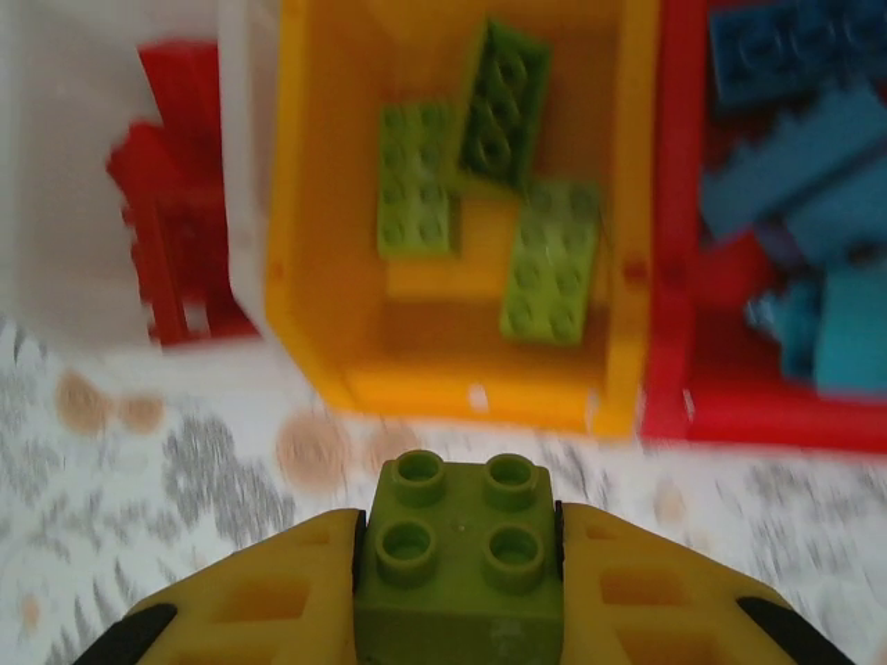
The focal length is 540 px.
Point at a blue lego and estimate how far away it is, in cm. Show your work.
Position in the image: (818, 146)
Edge pixels: (773, 129), (811, 191)
Apparent size = sqrt((811 - 773)^2 + (191 - 129)^2) = 73 px
True size ≈ 2.5 cm
Depth = focal length * true size / apparent size = 540 * 2.5 / 73 = 18.5 cm
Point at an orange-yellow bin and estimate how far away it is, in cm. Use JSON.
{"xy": [395, 338], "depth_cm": 24.6}
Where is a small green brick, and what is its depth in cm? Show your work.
Position in the image: (460, 588)
Edge pixels: (361, 557), (555, 557)
Apparent size = 555 - 361 = 194 px
True size ≈ 2.7 cm
Depth = focal length * true size / apparent size = 540 * 2.7 / 194 = 7.5 cm
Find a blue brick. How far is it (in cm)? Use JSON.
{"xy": [841, 220], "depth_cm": 17.1}
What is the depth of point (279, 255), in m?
0.179
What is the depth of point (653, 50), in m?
0.147
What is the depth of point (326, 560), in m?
0.071
